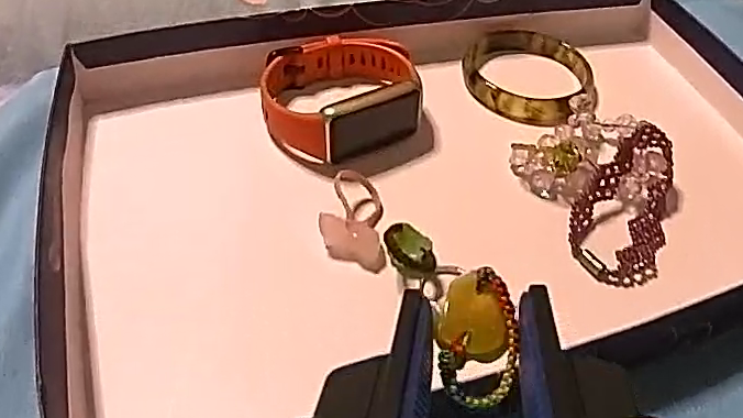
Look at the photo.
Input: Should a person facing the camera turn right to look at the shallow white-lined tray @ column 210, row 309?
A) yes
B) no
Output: A) yes
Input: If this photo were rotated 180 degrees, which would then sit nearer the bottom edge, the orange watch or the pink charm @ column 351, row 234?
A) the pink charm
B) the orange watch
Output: B) the orange watch
